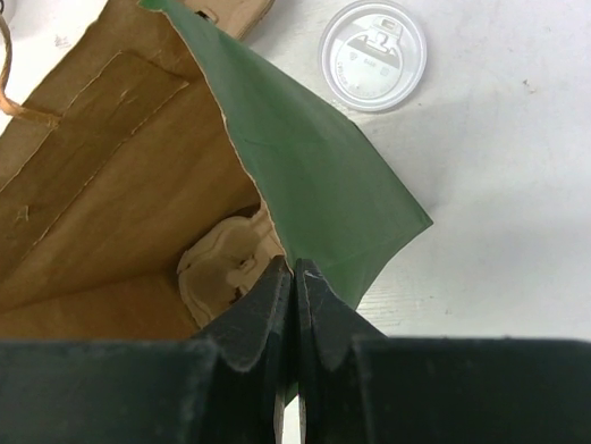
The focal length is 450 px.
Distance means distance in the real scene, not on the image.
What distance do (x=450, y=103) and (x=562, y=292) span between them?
0.616ft

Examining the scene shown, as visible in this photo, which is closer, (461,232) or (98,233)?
(98,233)

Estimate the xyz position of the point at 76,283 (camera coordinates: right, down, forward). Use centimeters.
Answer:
(-14.0, 3.9, 28.8)

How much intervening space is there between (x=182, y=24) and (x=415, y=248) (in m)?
0.31

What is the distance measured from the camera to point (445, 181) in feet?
1.28

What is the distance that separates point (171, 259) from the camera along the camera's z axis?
0.38 metres

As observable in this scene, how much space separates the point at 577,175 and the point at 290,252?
0.33 meters

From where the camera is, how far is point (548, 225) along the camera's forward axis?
1.231 ft

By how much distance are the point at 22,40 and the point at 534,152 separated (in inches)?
20.30

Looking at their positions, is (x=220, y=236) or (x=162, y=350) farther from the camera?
(x=220, y=236)

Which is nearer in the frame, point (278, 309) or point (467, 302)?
point (278, 309)

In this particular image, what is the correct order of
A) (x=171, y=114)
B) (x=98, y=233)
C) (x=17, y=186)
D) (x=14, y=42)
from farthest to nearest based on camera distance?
(x=14, y=42), (x=98, y=233), (x=171, y=114), (x=17, y=186)

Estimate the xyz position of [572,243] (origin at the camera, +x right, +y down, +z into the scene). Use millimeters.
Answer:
(234, 18, 373)

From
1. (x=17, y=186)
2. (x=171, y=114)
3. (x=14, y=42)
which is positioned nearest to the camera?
(x=17, y=186)

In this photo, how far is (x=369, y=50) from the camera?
0.39 m

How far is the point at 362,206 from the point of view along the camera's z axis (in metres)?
0.24

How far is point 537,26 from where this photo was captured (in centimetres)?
36.1

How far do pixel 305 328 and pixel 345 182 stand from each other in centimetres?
14.6

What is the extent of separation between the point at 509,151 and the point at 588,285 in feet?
0.43

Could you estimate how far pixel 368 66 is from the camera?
0.39m

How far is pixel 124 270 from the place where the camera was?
32.5 centimetres

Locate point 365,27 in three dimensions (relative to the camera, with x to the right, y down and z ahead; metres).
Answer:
(0.062, -0.171, 0.387)

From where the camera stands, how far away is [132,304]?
1.089 ft
